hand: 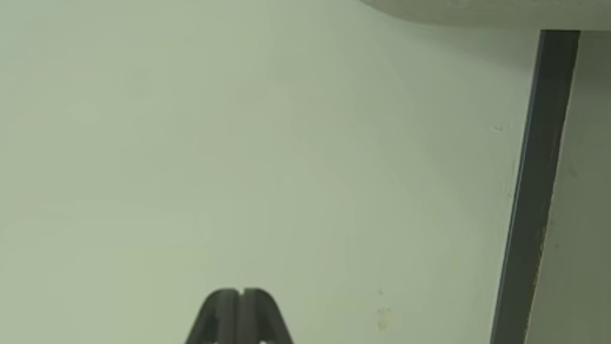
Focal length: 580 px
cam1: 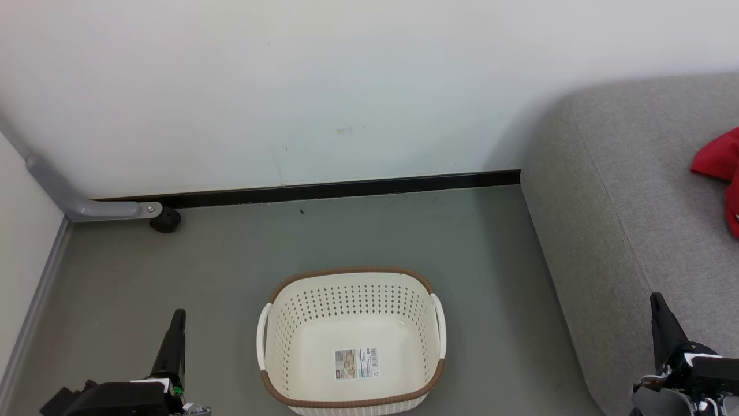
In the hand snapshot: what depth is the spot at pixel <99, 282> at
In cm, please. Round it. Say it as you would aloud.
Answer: Sixty-three centimetres
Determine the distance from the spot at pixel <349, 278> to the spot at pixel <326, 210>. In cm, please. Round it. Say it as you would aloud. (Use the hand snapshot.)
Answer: Ten centimetres
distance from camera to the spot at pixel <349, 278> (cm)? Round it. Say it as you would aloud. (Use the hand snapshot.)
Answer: Seventy-one centimetres
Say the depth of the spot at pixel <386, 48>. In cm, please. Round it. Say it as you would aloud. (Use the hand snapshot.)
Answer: Sixty-five centimetres
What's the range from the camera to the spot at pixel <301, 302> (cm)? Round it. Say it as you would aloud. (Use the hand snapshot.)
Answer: Seventy centimetres
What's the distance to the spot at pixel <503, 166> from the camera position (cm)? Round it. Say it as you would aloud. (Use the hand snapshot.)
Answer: Seventy-two centimetres
